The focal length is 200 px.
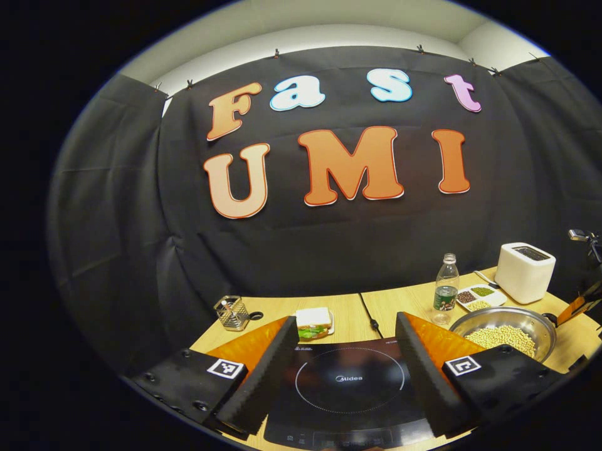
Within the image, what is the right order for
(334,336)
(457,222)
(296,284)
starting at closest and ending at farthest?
(334,336)
(457,222)
(296,284)

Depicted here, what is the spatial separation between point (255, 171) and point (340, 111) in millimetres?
425

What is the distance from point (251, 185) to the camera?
723 mm

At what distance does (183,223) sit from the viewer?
31.86 inches

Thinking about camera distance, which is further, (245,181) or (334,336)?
(245,181)

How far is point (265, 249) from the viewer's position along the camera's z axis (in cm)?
74.0

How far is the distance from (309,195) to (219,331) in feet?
1.935

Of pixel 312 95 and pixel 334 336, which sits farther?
pixel 312 95

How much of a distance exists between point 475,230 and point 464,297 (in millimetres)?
327

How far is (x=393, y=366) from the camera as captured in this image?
0.249 meters

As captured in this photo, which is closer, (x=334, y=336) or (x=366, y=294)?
(x=334, y=336)

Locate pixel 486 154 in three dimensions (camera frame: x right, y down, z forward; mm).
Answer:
(748, -353, 498)

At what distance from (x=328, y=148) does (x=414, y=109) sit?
41.9cm

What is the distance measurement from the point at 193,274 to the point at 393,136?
107.5 cm

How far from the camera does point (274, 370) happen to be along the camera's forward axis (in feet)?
0.274

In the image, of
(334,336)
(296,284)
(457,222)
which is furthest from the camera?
(296,284)

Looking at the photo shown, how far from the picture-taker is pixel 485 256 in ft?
1.808

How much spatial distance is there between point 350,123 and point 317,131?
0.434ft

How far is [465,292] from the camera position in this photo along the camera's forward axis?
0.434 metres

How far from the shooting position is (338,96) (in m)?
0.650

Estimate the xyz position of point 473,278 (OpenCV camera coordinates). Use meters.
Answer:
(0.623, 0.230, 0.504)

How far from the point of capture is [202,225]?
0.791m

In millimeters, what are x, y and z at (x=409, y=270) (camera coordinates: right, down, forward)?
(399, 194, 642)
